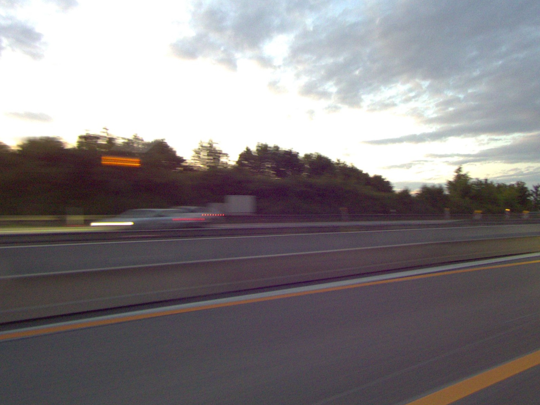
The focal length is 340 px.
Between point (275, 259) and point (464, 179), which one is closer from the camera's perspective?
point (275, 259)

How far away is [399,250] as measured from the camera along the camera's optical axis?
790cm

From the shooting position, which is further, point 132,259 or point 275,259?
point 275,259

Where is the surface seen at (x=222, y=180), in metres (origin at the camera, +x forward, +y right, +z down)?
(35.97, -5.05, -2.29)

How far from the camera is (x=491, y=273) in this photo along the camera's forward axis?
7.29 m

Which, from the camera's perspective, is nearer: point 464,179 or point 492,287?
point 492,287

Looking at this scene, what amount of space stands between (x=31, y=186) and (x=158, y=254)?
88.6 ft

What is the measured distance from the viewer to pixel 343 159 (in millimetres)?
68327

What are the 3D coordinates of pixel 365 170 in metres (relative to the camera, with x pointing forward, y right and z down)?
(79.07, 22.69, -7.27)

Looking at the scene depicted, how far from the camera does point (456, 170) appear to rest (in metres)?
65.4

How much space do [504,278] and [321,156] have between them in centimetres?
5597

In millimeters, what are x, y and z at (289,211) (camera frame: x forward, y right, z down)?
(36432, 2160, 986)

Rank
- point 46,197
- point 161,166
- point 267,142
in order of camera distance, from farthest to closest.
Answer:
point 267,142
point 161,166
point 46,197

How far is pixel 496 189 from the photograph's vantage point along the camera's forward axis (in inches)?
3007

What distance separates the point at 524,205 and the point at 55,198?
8264cm

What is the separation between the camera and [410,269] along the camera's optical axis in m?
7.58

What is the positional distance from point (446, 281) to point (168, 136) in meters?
48.9

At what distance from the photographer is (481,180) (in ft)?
197

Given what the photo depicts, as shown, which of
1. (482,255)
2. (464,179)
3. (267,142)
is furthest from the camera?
(464,179)

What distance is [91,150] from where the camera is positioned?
92.8ft

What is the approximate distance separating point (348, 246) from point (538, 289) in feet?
12.1

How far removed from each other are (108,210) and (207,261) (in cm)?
2553

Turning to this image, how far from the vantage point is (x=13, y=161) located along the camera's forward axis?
90.6ft
